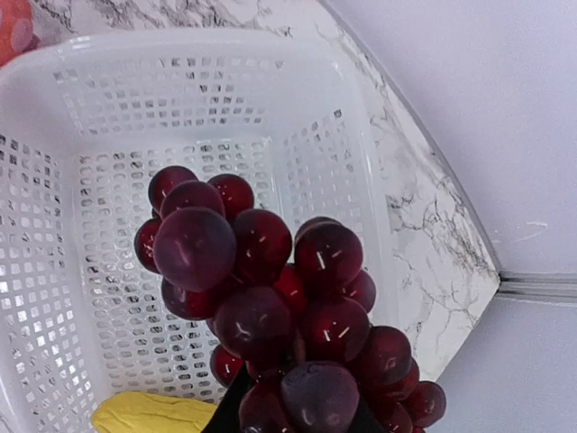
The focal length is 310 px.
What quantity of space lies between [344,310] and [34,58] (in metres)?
0.22

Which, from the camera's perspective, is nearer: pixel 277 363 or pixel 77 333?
pixel 277 363

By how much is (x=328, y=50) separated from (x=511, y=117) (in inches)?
9.20

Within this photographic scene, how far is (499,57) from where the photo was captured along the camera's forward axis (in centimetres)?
24.0

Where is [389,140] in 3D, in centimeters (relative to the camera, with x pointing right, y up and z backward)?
(12.7, 8.7, -34.4)

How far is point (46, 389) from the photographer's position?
14.5 centimetres

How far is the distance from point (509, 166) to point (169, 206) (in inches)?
15.24

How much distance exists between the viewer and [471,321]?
1.196ft

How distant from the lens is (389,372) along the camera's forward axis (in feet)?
0.27

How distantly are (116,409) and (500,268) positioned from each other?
0.53 m

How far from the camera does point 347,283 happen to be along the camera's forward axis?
0.316 feet

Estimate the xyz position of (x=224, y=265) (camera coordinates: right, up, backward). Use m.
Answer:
(-0.015, -0.014, -0.081)

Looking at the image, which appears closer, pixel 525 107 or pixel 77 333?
pixel 77 333

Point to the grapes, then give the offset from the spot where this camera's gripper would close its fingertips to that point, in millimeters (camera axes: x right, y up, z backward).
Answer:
[271,298], offset (-4, 29, 9)

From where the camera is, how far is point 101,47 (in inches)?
5.97

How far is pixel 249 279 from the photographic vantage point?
90mm

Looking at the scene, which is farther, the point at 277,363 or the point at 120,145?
the point at 120,145

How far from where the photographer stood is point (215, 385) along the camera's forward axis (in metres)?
0.25
